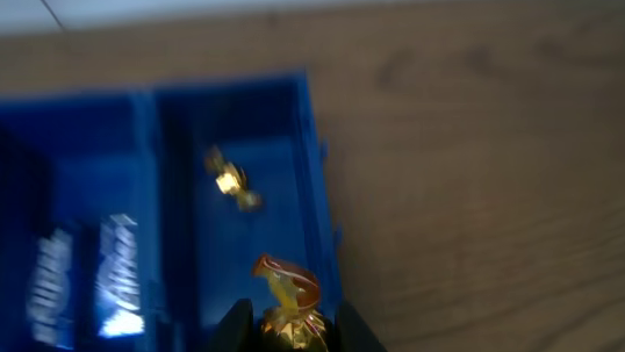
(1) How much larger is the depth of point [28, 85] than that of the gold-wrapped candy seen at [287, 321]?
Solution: 22.7 cm
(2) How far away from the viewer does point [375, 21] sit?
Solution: 36.4 cm
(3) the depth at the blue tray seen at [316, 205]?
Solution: 20.7 cm
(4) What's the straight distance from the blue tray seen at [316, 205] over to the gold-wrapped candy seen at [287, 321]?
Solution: 12.9 cm
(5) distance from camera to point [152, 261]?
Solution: 18.9 cm
